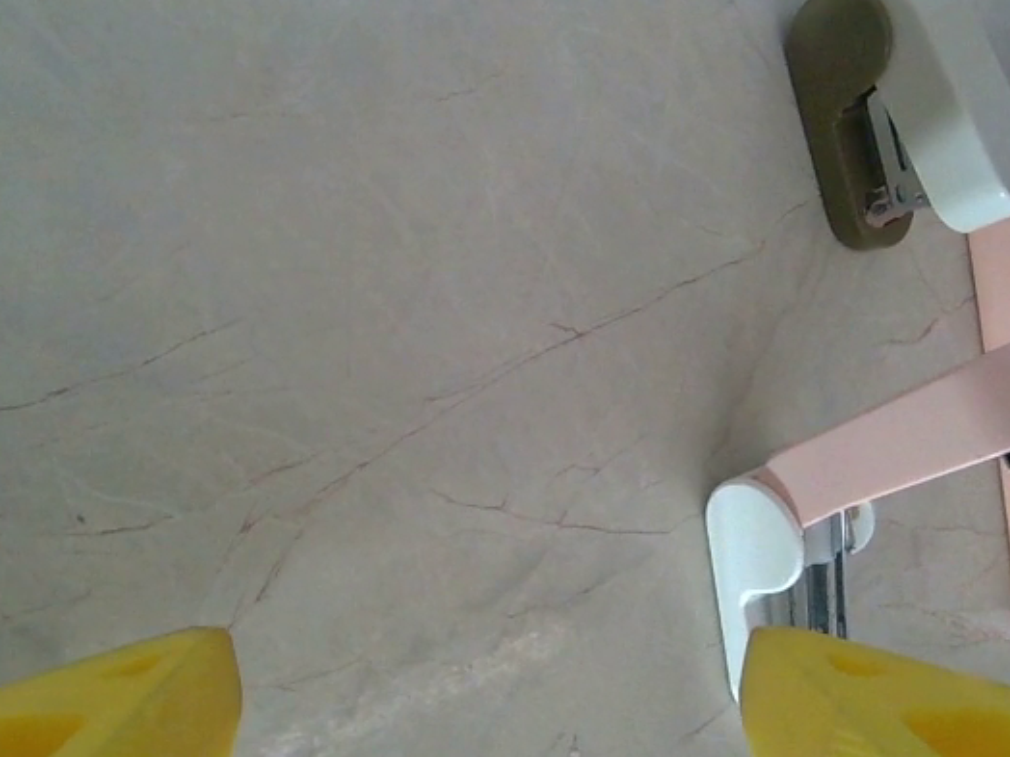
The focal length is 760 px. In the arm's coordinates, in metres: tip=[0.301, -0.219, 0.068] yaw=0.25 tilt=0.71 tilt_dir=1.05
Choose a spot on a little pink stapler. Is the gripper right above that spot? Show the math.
Little pink stapler: at (920, 426)
Spot straight below the gripper: (347, 586)
Error right in the picture ≈ 0.082 m
Error up in the picture ≈ 0.027 m
Picture right, in the arm's axes = (cos(yaw), sin(yaw)) = (cos(0.25), sin(0.25)) = (0.969, 0.247)
Picture up, in the arm's axes = (-sin(yaw), cos(yaw)) = (-0.247, 0.969)
Move = error right * picture right + error up * picture up = 0.082 * (0.969, 0.247) + 0.027 * (-0.247, 0.969) = (0.073, 0.046) m
Target = tip + move = (0.301, -0.219) + (0.073, 0.046) = (0.374, -0.173) m
Length of the move = sqrt(0.073^2 + 0.046^2) = 0.086 m
Lined up (within 0.02 m)? 0.086 >= 0.02, so no
